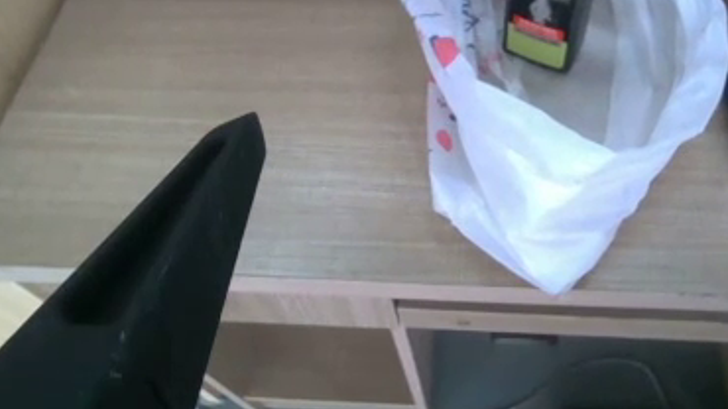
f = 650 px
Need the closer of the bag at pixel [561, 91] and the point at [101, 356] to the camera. The point at [101, 356] sits closer.
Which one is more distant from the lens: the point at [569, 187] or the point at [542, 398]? The point at [542, 398] is deeper.
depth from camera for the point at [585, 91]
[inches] That's 19.4 inches.
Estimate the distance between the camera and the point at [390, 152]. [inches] Roughly 19.2 inches.
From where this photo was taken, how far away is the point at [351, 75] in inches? About 20.8 inches.
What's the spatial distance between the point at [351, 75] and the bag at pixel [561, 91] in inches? That's roughly 6.6 inches.
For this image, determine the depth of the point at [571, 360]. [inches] Around 41.9 inches.
